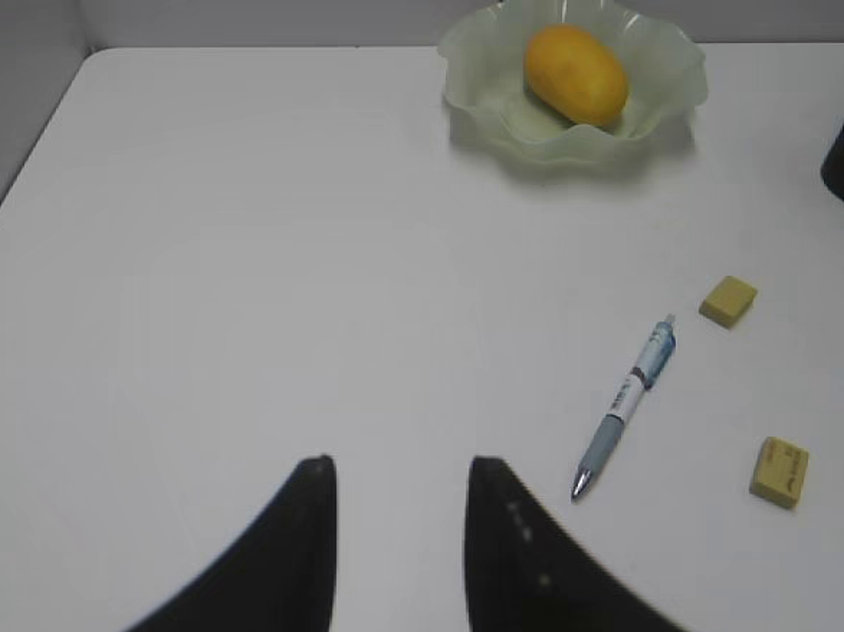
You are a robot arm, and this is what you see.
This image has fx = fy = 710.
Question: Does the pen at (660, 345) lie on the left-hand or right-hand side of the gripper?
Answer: Right

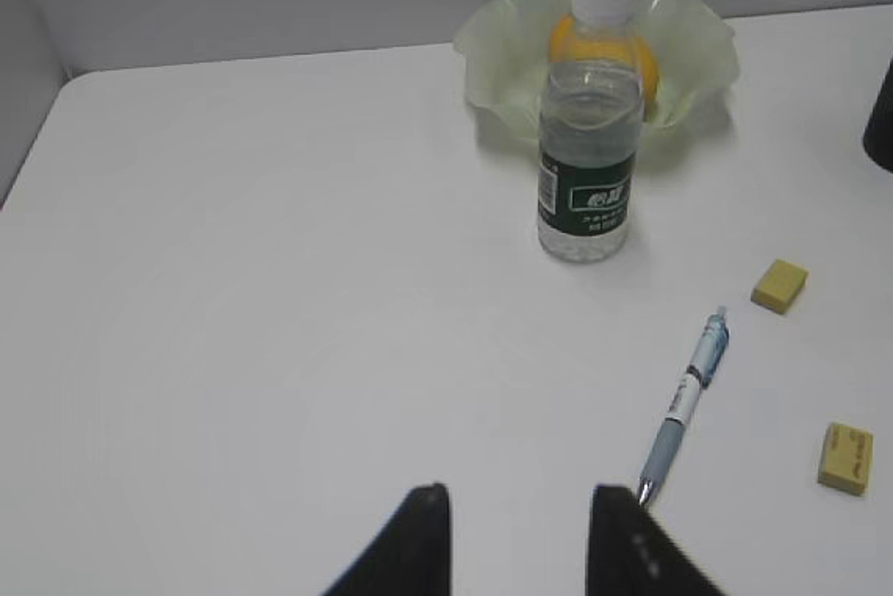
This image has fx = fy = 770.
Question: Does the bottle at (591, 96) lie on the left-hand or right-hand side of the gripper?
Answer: Right

